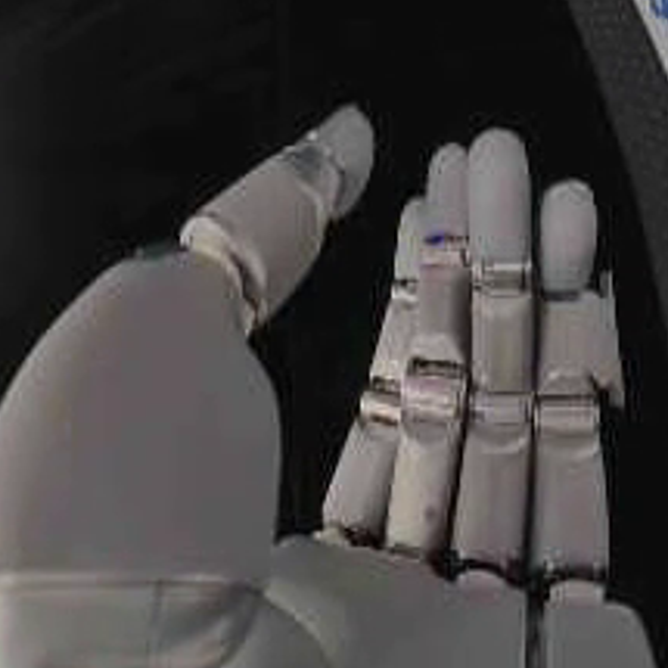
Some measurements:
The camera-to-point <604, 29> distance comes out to 10.2 inches.
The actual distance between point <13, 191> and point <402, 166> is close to 40.7 inches.
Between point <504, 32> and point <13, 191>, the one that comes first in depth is point <504, 32>.
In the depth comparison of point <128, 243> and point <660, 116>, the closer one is point <660, 116>.
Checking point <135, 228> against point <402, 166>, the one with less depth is point <402, 166>.
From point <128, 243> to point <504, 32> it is 30.7 inches.
